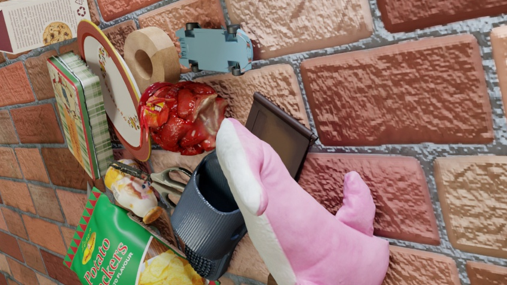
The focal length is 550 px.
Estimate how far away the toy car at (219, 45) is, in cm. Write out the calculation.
Edge pixels: (180, 47), (253, 51)
Real size: about 8.5 cm
Size in the image = sqrt((253 - 180)^2 + (51 - 47)^2) = 73 px
Depth = focal length * real size / size in the image = 550 * 8.5 / 73 = 64.0 cm
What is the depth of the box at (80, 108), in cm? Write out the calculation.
Edge pixels: (68, 52), (96, 179)
Real size: about 21.8 cm
Size in the image = sqrt((96 - 68)^2 + (179 - 52)^2) = 130 px
Depth = focal length * real size / size in the image = 550 * 21.8 / 130 = 92.2 cm
